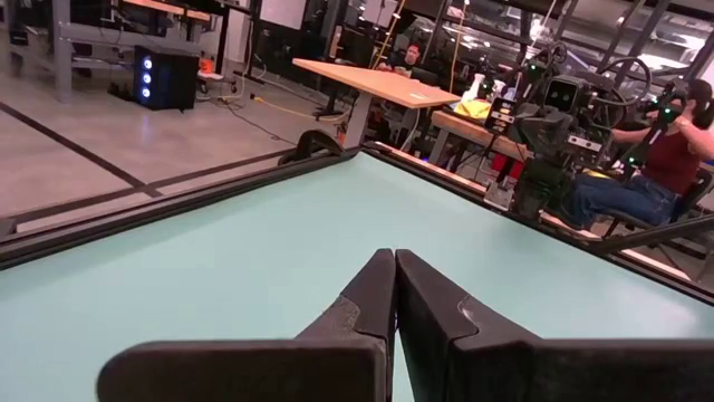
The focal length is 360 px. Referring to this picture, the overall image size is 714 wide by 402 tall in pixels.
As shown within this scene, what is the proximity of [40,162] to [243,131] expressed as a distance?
1499 mm

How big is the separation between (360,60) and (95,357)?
3.758 metres

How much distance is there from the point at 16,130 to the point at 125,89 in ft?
3.307

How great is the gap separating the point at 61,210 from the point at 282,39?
3553mm

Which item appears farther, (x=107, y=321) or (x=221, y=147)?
(x=221, y=147)

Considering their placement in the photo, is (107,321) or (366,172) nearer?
(107,321)

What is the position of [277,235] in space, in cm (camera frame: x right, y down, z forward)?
(-10.4, 3.8, 45.6)

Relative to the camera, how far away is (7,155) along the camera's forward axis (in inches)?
70.58

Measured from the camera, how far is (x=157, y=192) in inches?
75.09

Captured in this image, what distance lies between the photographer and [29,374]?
0.219m

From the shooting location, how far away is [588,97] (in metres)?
0.538

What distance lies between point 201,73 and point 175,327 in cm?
385.8

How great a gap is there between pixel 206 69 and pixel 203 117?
0.961 m

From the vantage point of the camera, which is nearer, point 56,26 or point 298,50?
point 56,26

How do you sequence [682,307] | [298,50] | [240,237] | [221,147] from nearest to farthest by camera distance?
[240,237] → [682,307] → [221,147] → [298,50]

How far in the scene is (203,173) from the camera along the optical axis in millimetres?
2232

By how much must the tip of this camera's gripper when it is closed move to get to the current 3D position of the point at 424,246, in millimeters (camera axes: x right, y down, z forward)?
(84, 42, 422)

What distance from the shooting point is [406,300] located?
8.6cm

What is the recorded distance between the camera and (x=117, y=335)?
262 mm

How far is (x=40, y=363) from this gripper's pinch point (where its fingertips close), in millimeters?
257

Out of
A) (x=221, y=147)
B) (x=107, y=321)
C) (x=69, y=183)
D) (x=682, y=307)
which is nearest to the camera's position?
(x=107, y=321)

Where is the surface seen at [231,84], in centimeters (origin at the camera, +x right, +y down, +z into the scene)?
(-143.2, -133.8, 400.6)

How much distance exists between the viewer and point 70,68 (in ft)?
8.356

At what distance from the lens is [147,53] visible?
270.4 cm

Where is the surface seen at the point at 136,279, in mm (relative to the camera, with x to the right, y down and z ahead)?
(-197, 66, 316)

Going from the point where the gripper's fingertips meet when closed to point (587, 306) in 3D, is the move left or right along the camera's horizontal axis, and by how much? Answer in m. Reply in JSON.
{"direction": "right", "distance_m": 0.310}

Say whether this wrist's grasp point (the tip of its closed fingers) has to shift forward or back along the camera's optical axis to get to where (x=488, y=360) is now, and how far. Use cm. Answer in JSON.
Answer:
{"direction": "back", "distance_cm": 6.4}
